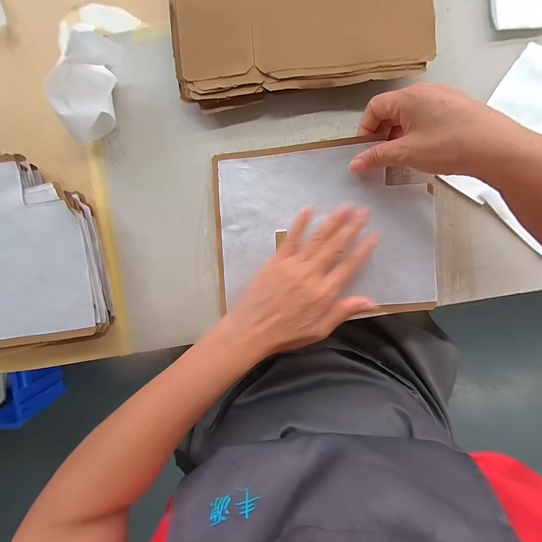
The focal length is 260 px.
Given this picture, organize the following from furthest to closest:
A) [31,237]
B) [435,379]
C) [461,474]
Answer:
[435,379] → [31,237] → [461,474]

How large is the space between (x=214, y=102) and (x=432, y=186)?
0.259 meters

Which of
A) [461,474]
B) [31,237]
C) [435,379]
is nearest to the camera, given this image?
[461,474]

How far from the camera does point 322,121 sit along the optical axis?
29.1cm

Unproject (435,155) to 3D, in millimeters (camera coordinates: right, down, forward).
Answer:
(135, -95, 209)

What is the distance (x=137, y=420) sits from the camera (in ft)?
0.749

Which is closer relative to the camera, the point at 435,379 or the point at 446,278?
the point at 446,278

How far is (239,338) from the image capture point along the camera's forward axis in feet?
0.763

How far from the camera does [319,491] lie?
184 millimetres

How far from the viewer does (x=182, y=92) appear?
0.276 metres

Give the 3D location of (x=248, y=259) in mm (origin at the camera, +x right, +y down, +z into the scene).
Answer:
(-26, -13, 295)

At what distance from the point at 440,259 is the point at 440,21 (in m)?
0.266

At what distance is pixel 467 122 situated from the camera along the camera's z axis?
0.191 metres

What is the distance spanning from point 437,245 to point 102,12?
1.511 feet

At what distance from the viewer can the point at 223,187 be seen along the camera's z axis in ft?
0.965

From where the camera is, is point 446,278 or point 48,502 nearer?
point 48,502

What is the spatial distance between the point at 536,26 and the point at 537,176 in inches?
9.42

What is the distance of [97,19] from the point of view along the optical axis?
290 millimetres

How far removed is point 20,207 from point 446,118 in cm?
40.5

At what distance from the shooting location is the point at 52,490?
0.705 feet

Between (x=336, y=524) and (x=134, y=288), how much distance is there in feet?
0.932

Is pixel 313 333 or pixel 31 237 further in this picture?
pixel 31 237

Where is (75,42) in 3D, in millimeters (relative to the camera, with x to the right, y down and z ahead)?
(-180, -211, 236)
